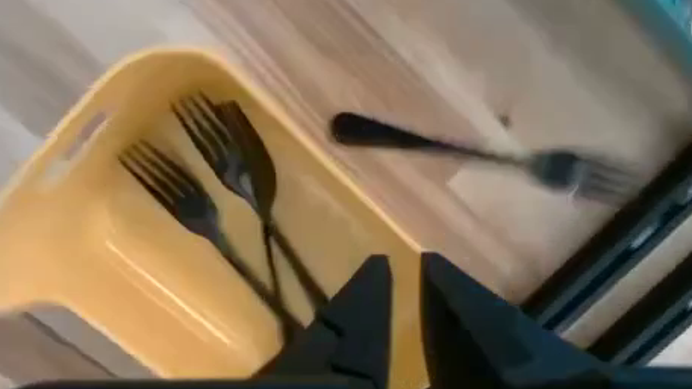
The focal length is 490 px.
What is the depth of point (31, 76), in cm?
25.4
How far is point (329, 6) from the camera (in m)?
0.256
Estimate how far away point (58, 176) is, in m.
0.217
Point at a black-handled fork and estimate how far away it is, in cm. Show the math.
Location: (571, 173)
Edges: (331, 119), (634, 186)
Apparent size = √((634 - 331)² + (186 - 119)²) = 310 px
Physical size ≈ 18.3 cm
Depth = focal length × physical size / apparent size = 490 × 18.3 / 310 = 28.9 cm
